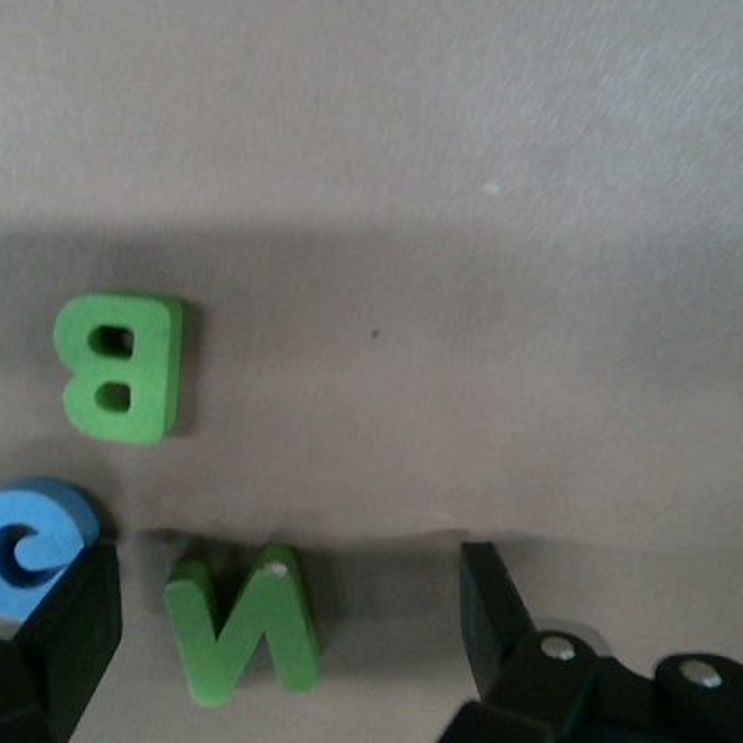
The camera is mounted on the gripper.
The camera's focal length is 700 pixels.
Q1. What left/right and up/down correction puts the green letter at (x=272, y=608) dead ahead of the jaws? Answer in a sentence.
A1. The horizontal and vertical correction to target the green letter at (x=272, y=608) is 0.3 cm to the left and 0.3 cm down.

